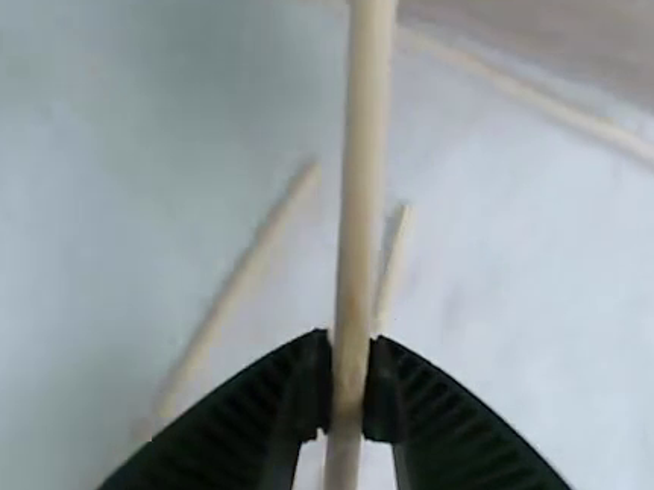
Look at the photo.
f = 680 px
What is the true 3D distance from the spot at <650, 222> to the spot at <41, 354>? Roughly is fine. -> 20 centimetres
What is the true 3D distance from the spot at <187, 273> to the spot at <308, 241>? Roughly is fine. -> 4 centimetres
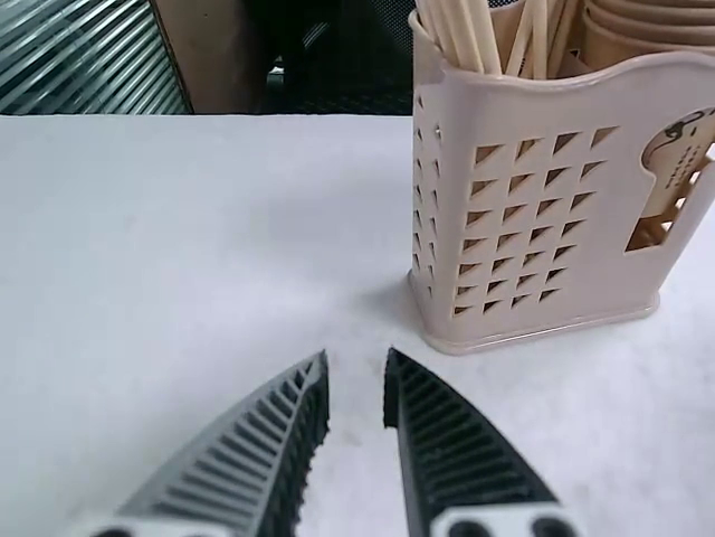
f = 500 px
What is the true 3D distance from the basket at <547, 214> to the spot at <412, 418>? Roughly is fine. -> 14 centimetres
What is the true 3D distance from the spot at <667, 329> to the spot at <131, 133>? Roughly is fine. -> 45 centimetres
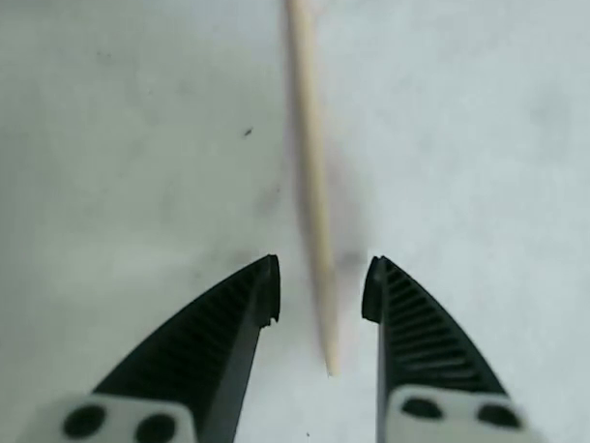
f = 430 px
What is the true 3D distance from the loose chopstick at <308, 160> to the spot at <191, 0>? Roughly is fine. -> 5 centimetres
What is the true 3D distance from the spot at <530, 135> to the spot at <368, 63>? Roughly is fine. -> 5 centimetres
